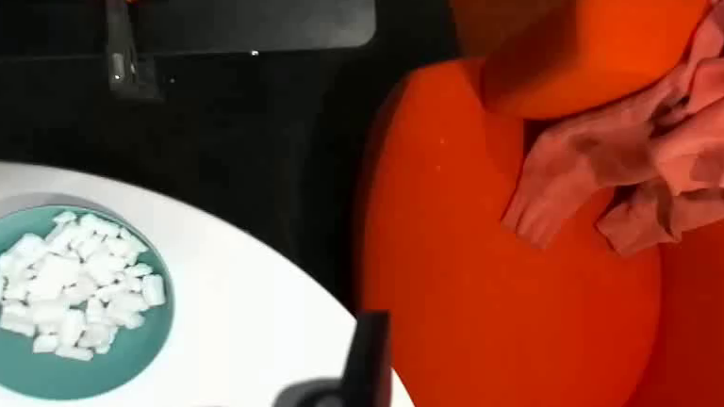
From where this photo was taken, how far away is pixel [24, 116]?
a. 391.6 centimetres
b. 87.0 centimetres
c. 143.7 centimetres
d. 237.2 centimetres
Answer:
c. 143.7 centimetres
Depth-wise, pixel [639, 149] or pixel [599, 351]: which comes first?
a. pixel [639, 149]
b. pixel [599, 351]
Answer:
a. pixel [639, 149]
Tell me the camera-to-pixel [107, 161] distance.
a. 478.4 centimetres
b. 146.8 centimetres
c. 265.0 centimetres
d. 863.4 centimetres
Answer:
b. 146.8 centimetres
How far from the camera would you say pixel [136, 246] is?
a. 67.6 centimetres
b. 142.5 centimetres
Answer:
a. 67.6 centimetres
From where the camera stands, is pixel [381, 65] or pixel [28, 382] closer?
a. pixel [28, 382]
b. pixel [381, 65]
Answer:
a. pixel [28, 382]
